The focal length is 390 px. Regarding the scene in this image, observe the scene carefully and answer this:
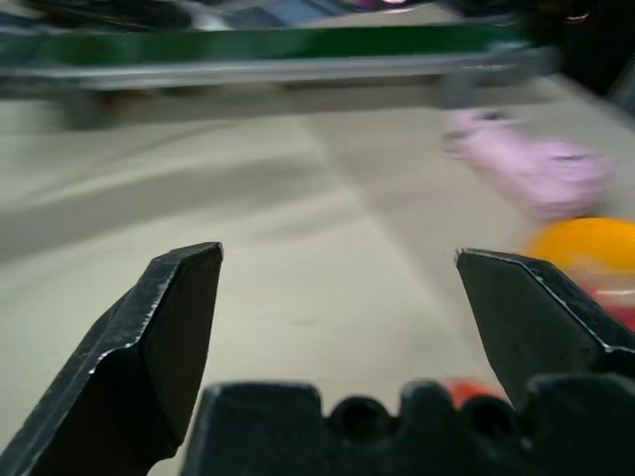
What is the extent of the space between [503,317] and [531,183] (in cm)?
33.1

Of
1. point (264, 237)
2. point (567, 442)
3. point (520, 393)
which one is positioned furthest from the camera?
point (264, 237)

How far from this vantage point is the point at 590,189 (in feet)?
1.24

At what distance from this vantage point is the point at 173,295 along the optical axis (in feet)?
0.23

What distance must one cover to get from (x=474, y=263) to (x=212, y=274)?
0.06m

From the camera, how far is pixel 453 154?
430 mm

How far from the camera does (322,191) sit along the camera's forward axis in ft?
1.31

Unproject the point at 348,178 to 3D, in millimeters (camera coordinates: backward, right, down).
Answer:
(-413, 39, -62)

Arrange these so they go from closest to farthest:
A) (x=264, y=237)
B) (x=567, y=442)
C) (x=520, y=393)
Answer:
(x=567, y=442), (x=520, y=393), (x=264, y=237)

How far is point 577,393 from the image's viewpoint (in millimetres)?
49

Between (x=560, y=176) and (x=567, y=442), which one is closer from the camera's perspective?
(x=567, y=442)

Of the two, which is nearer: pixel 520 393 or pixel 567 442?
pixel 567 442

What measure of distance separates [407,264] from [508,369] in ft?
0.85

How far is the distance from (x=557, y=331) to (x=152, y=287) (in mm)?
70

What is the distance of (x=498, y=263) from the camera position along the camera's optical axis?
0.09 metres

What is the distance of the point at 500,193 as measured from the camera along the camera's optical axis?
38.6 centimetres

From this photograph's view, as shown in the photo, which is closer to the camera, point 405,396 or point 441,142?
point 405,396

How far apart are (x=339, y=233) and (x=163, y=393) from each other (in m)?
0.30

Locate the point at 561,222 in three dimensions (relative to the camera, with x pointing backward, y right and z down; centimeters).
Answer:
(-36.2, 23.2, -1.3)

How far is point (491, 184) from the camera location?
39.6 centimetres

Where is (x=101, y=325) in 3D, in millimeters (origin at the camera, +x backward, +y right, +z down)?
(-62, -33, 14)

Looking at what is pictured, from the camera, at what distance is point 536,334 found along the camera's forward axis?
2.80 inches
